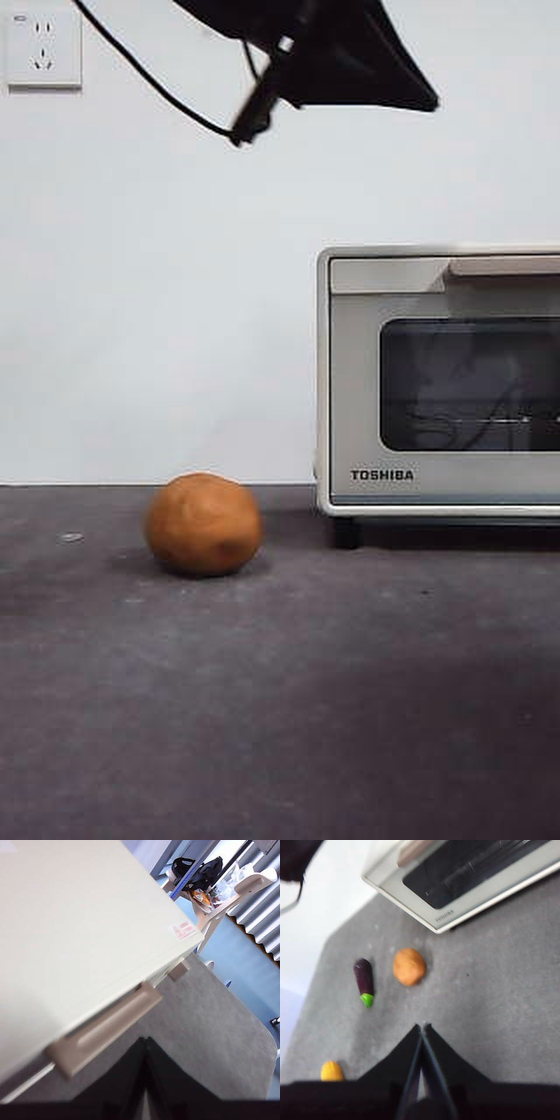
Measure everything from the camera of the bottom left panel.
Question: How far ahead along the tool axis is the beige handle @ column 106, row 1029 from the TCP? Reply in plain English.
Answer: The beige handle @ column 106, row 1029: 10.4 centimetres.

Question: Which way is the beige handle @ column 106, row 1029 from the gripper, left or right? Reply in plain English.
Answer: That's left.

